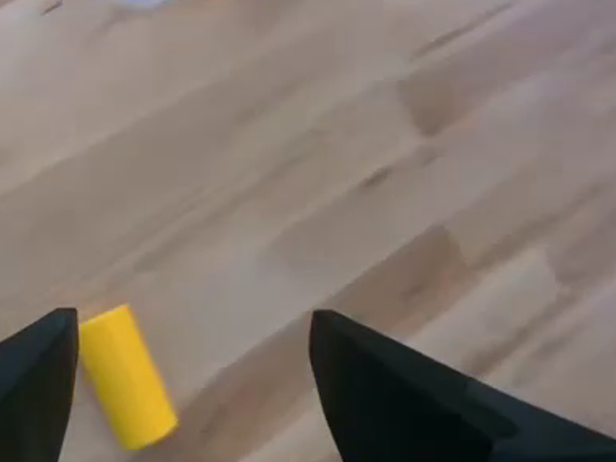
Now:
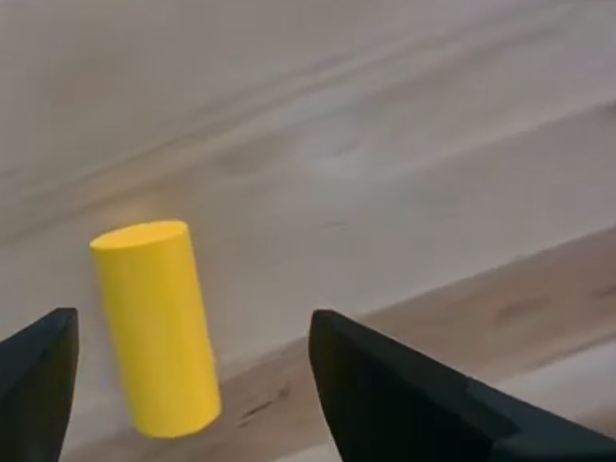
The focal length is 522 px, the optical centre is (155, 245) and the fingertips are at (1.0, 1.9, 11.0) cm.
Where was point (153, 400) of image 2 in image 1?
[127, 422]
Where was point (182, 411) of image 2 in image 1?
[148, 425]
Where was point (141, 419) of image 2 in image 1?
[122, 442]
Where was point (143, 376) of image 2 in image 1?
[118, 407]
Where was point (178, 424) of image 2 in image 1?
[147, 435]
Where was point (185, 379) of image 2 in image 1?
[146, 402]
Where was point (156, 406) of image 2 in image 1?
[130, 430]
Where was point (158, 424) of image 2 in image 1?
[132, 439]
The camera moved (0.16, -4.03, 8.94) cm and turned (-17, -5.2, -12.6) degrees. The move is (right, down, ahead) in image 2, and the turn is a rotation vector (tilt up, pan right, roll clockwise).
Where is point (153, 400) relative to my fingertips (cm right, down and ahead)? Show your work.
In image 1: (127, 422)
Lens distortion: small
Without the rotation = (127, 422) rotated by (17, 5.2, 12.6) degrees = (155, 257)
Parallax in y = 257 − 400 = -143 px
Pixels from centre = 257 − 245 = 12 px
Depth = (focal length × move down − pixels from centre × move ahead) ÷ parallax = (522 × (-4.03) − 12 × 8.94) ÷ (-143) = (-2103.66 − 107.28) ÷ (-143) = -2210.94 ÷ (-143) = 15.5 cm
Right of the camera = (x − centre x) × depth ÷ focal length = (153 − 155) × 15.5 ÷ 522 = -0.1 cm
Down from the camera = (y − centre y) × depth ÷ focal length = (400 − 245) × 15.5 ÷ 522 = 4.6 cm
From the fingertips = (right, down, depth) − fingertips = (-0.1, 4.6, 15.5) − (1.0, 1.9, 11.0) = (-1.1, 2.7, 4.5) cm
Would closing now pinch that exact spot? no
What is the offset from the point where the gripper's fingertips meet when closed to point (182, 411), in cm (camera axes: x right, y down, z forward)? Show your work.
In image 1: (148, 425)
Lens distortion: small
Without the rotation = (148, 425) rotated by (17, 5.2, 12.6) degrees = (174, 264)
Parallax in y = 264 − 411 = -147 px
Pixels from centre = 264 − 245 = 19 px
Depth = (focal length × move down − pixels from centre × move ahead) ÷ parallax = (522 × (-4.03) − 19 × 8.94) ÷ (-147) = (-2103.66 − 169.86) ÷ (-147) = -2273.52 ÷ (-147) = 15.5 cm
Right of the camera = (x − centre x) × depth ÷ focal length = (182 − 155) × 15.5 ÷ 522 = 0.8 cm
Down from the camera = (y − centre y) × depth ÷ focal length = (411 − 245) × 15.5 ÷ 522 = 4.9 cm
From the fingertips = (right, down, depth) − fingertips = (0.8, 4.9, 15.5) − (1.0, 1.9, 11.0) = (-0.2, 3.0, 4.5) cm
Would closing now pinch that exact spot? no
